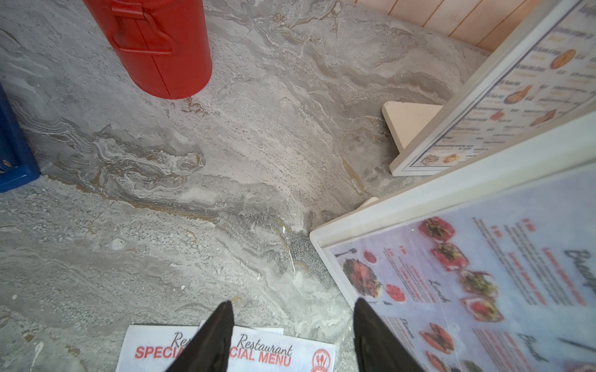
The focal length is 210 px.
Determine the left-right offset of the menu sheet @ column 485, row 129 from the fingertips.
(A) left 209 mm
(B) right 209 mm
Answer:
(B) right 209 mm
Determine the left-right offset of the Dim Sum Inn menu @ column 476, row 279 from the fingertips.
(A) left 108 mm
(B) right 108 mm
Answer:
(B) right 108 mm
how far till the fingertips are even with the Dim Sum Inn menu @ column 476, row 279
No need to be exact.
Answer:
24 mm
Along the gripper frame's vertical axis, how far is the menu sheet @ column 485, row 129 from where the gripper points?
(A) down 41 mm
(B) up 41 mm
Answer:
(B) up 41 mm
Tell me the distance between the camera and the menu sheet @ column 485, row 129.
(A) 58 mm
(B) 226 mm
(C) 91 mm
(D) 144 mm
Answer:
(B) 226 mm
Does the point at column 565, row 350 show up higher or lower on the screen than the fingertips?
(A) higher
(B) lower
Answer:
(B) lower
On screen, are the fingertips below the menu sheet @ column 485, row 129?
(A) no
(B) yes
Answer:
(B) yes
